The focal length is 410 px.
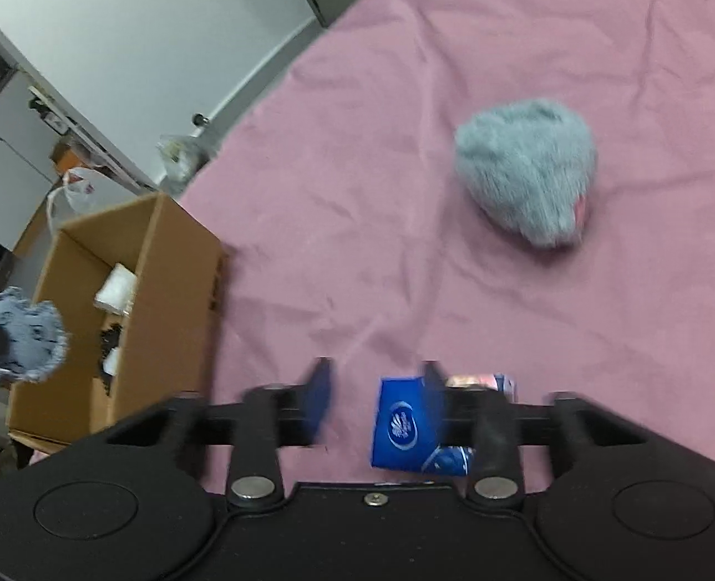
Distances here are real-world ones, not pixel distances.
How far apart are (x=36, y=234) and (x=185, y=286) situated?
2378mm

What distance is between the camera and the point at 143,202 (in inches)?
11.12

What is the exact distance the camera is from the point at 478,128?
0.204 metres

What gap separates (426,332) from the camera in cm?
24.0

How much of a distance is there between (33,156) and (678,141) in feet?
8.480

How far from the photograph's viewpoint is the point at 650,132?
22.0 cm

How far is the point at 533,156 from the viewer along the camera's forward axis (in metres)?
0.184

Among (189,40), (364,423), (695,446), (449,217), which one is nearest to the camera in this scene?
(695,446)

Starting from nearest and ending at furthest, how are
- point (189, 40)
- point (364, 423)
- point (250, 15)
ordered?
1. point (364, 423)
2. point (189, 40)
3. point (250, 15)

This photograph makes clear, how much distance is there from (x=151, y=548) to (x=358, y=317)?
227 mm

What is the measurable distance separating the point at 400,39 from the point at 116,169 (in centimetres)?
137.4

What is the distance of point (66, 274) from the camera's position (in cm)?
32.4

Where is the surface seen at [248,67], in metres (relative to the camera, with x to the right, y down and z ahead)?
(-0.408, -0.804, 1.315)

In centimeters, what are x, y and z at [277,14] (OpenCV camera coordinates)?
(-31.6, -103.1, 128.2)

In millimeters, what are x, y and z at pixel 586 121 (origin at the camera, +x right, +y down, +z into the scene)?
(165, -121, 248)

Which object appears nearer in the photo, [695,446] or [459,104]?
[695,446]

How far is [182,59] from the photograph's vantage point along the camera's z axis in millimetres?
1121

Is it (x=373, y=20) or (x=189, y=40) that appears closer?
(x=373, y=20)

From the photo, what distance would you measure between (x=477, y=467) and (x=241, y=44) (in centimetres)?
155.1

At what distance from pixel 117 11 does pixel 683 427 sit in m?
1.451

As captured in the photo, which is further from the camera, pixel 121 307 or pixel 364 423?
pixel 121 307

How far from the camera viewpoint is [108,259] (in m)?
0.361

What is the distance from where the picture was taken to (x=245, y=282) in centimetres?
32.8
